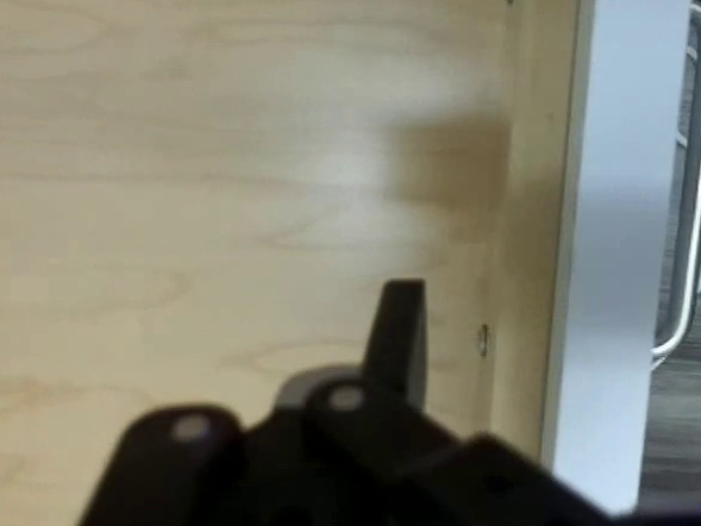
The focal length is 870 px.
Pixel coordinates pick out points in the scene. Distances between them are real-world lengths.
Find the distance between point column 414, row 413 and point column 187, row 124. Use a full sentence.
distance from point column 414, row 413 to point column 187, row 124 is roughly 19.2 centimetres

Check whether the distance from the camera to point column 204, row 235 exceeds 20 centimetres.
Yes

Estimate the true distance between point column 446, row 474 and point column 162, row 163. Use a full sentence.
Taking depth into account, point column 446, row 474 and point column 162, row 163 are 21.4 centimetres apart.

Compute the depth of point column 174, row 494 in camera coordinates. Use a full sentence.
Point column 174, row 494 lies at roughly 10.1 centimetres from the camera.

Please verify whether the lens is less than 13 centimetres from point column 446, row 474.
Yes

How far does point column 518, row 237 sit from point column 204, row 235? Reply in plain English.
Straight-line distance, point column 204, row 235 to point column 518, row 237: 12.7 centimetres.

